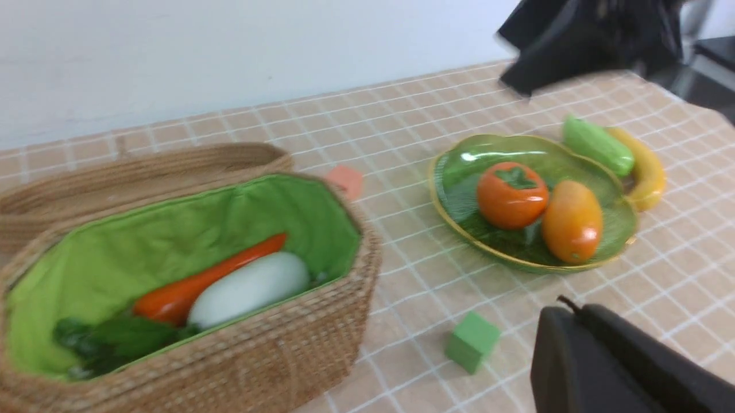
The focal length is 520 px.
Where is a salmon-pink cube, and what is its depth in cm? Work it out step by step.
Position in the image: (343, 175)
Endpoints: (334, 167), (361, 192)
Apparent span = √((361 − 334)² + (192 − 167)²) = 37 px
Actual span ≈ 4.4 cm
Distance from the camera = focal length × actual span / apparent span = 520 × 4.4 / 37 = 61.8 cm
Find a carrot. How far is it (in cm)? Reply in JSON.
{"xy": [164, 304], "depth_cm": 43.6}
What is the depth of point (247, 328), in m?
0.347
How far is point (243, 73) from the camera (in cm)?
77.5
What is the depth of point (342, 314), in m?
0.382
